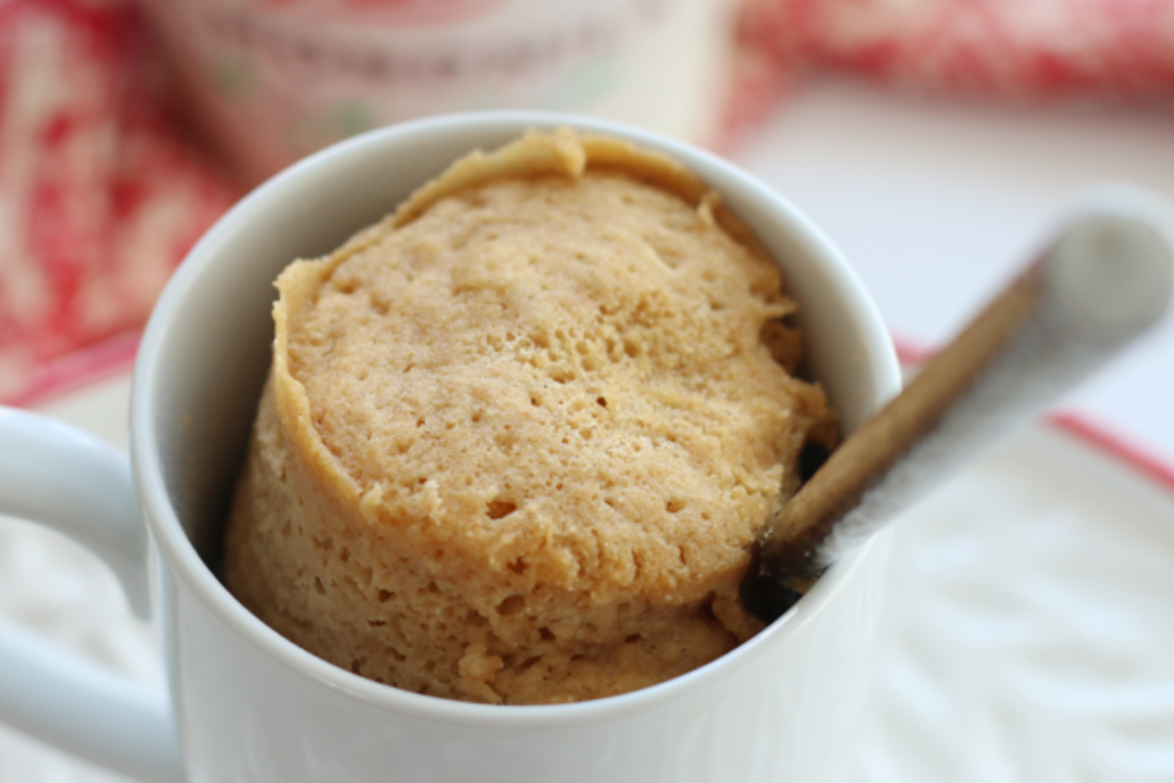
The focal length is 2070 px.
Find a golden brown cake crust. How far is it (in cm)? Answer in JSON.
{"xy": [525, 430], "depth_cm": 21.5}
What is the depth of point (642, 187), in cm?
24.2
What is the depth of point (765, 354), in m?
0.233
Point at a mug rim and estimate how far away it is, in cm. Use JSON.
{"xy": [362, 684], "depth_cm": 20.1}
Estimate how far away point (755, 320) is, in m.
0.232
